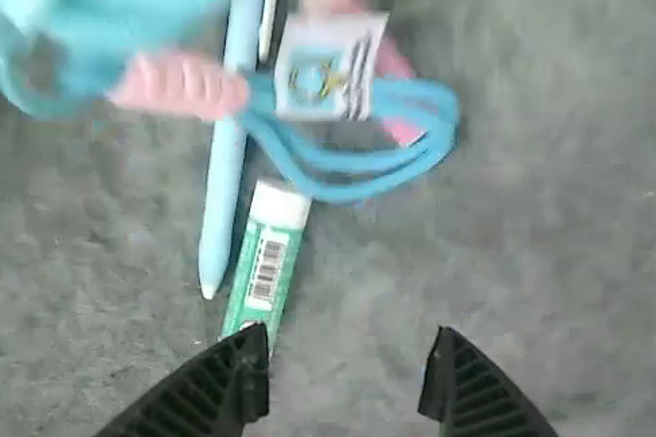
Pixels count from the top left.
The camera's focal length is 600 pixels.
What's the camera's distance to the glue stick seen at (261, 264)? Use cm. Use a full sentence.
In this image, the depth of the glue stick seen at (261, 264) is roughly 22.6 centimetres.
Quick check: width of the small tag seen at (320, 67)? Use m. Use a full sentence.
The physical width of the small tag seen at (320, 67) comes out to 0.034 metres.
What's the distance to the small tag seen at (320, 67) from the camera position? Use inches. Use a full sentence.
Seen from the camera, the small tag seen at (320, 67) lies at a depth of 8.2 inches.
